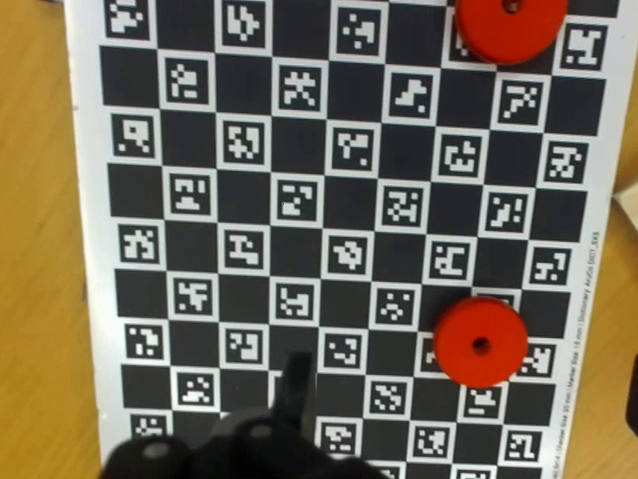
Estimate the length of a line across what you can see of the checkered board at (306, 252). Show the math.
Actual size ~ 19.9 cm
Edge pixels: (86, 252), (599, 252)
Size in the image = 599 - 86 = 513 px
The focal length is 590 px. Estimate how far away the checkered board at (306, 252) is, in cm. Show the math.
Distance from the camera = focal length * actual size / size in the image = 590 * 19.9 / 513 = 22.9 cm
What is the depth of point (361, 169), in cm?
21.9
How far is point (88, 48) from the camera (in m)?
0.205
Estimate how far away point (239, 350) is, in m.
0.239
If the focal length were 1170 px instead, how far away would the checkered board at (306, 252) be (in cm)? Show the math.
Distance from the camera = focal length * actual size / size in the image = 1170 * 19.9 / 513 = 45.4 cm
